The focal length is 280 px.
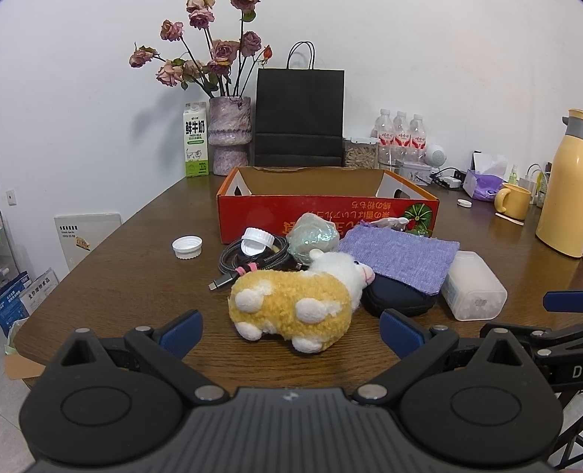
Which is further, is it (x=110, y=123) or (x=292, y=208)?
(x=110, y=123)

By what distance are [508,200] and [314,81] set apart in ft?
2.063

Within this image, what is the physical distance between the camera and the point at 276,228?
376 mm

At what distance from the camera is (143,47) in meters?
0.570

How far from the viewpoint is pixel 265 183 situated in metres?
0.576

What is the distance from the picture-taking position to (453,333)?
88 millimetres

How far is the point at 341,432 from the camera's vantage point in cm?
4.5

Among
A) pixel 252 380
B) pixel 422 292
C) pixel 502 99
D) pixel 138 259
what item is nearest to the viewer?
pixel 252 380

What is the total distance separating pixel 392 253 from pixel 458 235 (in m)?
0.250

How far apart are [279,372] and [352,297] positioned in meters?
0.087

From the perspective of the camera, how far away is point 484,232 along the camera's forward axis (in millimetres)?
465

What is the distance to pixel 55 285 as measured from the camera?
1080 millimetres

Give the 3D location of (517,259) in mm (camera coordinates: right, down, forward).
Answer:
(393, 37, 366)

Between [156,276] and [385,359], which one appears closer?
[385,359]

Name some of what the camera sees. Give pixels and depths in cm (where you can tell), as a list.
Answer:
- yellow thermos (566, 184)
- shiny wrapped ball (313, 238): 30.3 cm
- purple cloth pouch (402, 254): 28.7 cm
- dark zip case (399, 301): 24.4 cm
- open red cardboard box (328, 206): 36.9 cm
- milk carton (196, 143): 78.5 cm

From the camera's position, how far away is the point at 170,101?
0.813 m

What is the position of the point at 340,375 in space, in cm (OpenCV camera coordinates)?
(3.8, 10.8, 19.4)

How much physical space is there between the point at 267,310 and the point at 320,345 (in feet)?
0.160
